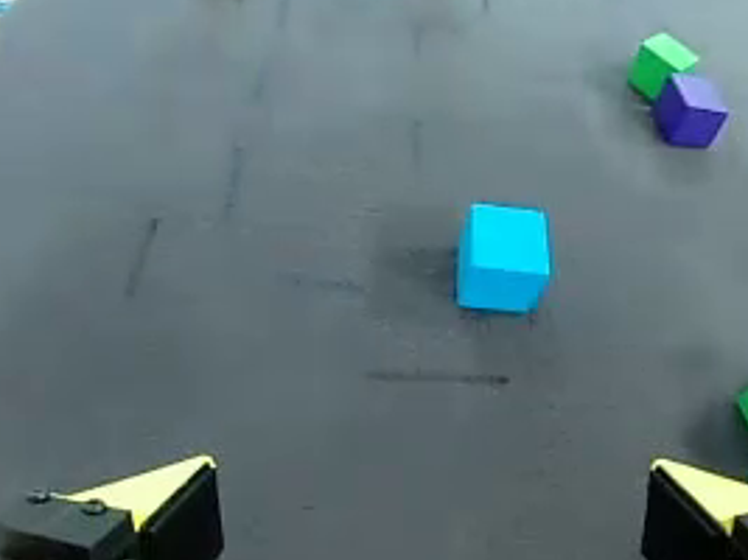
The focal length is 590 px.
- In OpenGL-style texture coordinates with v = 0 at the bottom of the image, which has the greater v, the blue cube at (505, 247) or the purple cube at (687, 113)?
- The purple cube
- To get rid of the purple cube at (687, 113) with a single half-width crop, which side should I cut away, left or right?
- Right
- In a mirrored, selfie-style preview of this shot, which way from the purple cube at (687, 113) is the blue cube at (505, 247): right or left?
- Right
